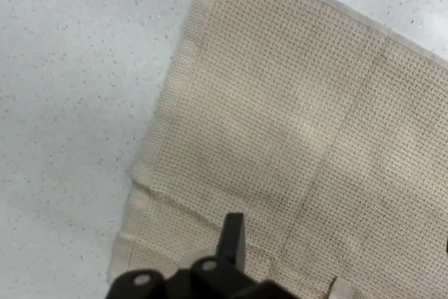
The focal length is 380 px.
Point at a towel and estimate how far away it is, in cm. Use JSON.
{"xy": [324, 141], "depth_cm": 33.8}
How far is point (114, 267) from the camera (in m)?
0.396
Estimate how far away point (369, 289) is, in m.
0.370
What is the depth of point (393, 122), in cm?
32.7
